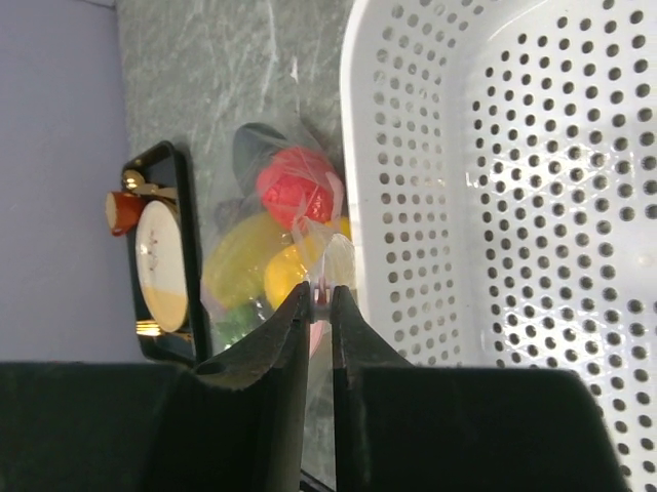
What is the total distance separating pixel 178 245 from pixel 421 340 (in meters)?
0.461

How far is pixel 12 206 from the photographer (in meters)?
0.661

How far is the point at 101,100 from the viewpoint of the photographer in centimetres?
75.2

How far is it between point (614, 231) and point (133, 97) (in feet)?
2.462

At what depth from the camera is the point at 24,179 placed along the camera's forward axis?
2.202 ft

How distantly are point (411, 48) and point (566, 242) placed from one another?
14.3 cm

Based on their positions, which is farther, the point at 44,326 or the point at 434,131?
the point at 44,326

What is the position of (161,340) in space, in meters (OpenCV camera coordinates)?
(-0.303, 0.168, 0.694)

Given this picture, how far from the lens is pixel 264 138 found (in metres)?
0.342

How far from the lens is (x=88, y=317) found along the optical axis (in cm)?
73.4

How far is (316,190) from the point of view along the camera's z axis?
306 millimetres

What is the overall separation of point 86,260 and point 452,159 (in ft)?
2.340

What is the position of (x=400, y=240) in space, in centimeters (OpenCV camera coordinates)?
(3.8, -0.2, 24.2)

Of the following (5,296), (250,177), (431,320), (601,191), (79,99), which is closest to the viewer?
(601,191)

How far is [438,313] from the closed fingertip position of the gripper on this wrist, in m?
0.133

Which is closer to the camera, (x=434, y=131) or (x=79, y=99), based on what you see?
(x=434, y=131)

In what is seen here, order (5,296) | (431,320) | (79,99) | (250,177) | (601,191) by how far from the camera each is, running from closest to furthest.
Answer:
(601,191)
(431,320)
(250,177)
(5,296)
(79,99)

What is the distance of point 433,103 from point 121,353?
0.761 metres

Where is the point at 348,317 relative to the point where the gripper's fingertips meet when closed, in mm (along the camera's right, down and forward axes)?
(8, 1, -43)

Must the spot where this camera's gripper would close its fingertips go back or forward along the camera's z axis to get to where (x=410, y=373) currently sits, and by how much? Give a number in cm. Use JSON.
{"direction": "back", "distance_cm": 11.1}

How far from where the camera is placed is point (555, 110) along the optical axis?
0.733ft

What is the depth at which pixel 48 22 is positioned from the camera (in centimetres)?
69.9

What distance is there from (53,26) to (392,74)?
763 mm

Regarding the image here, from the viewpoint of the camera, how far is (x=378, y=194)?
0.233 meters

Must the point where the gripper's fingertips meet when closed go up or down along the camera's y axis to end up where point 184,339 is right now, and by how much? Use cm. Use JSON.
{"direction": "down", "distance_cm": 13.1}

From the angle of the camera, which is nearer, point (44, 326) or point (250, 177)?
point (250, 177)

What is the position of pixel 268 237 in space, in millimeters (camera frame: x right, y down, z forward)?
(-57, -6, 339)
